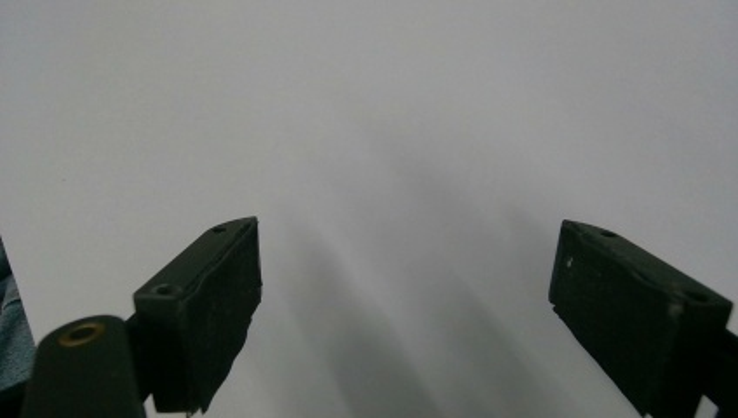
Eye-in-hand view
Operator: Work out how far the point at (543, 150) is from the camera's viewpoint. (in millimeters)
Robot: The point at (543, 150) sits about 165 millimeters away.
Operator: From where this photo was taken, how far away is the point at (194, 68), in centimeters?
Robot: That's 19 centimeters.
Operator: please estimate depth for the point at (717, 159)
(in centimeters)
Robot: 16 centimeters from the camera.
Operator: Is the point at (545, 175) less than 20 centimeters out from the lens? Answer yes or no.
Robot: Yes.
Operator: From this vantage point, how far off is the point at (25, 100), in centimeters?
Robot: About 19 centimeters.
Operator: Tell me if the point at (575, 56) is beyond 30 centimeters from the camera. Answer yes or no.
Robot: No.
